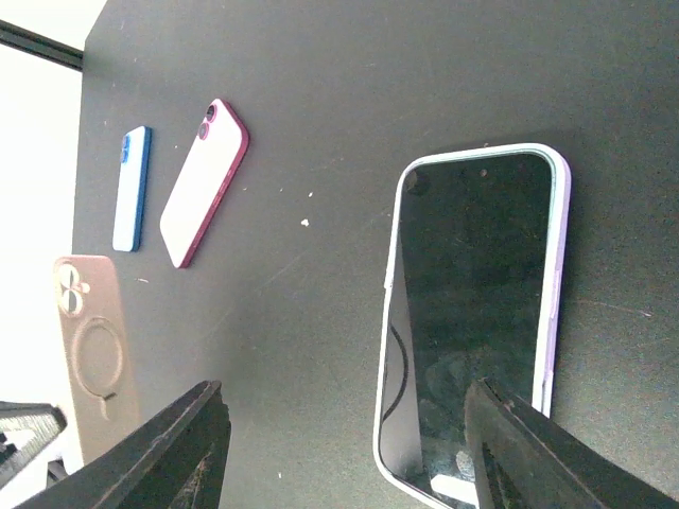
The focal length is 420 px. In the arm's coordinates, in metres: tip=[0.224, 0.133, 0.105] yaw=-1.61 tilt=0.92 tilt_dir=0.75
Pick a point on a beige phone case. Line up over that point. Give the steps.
Beige phone case: at (86, 280)
Going straight down, the gripper lands at: (503, 366)
Gap right in the picture ~ -0.252 m
Gap up in the picture ~ 0.043 m
Picture right, in the arm's axes = (cos(yaw), sin(yaw)) = (cos(-1.61), sin(-1.61)) = (-0.039, -0.999)
Picture up, in the arm's axes = (-sin(yaw), cos(yaw)) = (0.999, -0.039)
Move = gap right * picture right + gap up * picture up = -0.252 * (-0.039, -0.999) + 0.043 * (0.999, -0.039) = (0.053, 0.250) m
Target = tip + move = (0.224, 0.133) + (0.053, 0.250) = (0.277, 0.383) m
Length of the move = sqrt(0.053**2 + 0.250**2) = 0.256 m
Already lined up (within 0.02 m)? 0.256 >= 0.02, so no
